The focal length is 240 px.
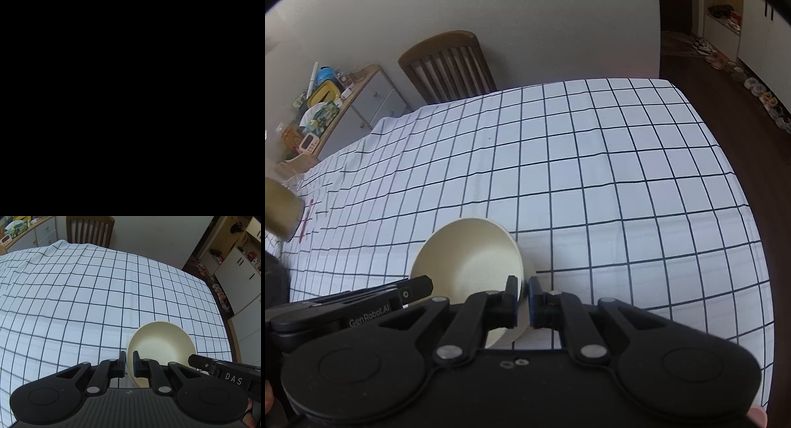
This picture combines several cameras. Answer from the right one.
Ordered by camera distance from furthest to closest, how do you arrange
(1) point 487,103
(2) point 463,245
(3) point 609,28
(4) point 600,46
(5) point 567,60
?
(5) point 567,60, (4) point 600,46, (3) point 609,28, (1) point 487,103, (2) point 463,245

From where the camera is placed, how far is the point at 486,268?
0.677 ft

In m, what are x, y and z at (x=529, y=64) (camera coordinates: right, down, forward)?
(0.032, -0.714, 0.927)

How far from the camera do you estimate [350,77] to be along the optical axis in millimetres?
795

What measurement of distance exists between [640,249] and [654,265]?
2.2 centimetres

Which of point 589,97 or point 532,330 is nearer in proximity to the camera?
point 532,330

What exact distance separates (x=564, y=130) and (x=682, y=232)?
0.207 m

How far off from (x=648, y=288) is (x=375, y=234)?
381mm

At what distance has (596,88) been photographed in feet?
1.154

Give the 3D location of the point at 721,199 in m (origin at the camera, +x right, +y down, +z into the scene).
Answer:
(0.233, -0.029, 0.216)

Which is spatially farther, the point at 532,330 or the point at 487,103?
the point at 487,103

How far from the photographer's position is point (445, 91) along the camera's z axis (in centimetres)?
100.9

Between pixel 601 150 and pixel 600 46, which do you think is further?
pixel 600 46

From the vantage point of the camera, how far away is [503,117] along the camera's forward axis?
1.223 ft

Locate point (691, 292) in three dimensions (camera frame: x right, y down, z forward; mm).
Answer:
(163, 66, 190)

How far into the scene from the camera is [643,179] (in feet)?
0.844

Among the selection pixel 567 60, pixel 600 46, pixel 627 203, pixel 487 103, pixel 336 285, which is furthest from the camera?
pixel 567 60

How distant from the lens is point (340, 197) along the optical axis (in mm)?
423

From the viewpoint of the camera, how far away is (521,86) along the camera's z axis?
3.402 feet

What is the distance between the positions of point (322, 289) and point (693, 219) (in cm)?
57.9

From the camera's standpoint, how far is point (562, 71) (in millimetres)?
957

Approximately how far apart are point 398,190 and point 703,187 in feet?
1.455

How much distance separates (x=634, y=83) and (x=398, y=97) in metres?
1.145
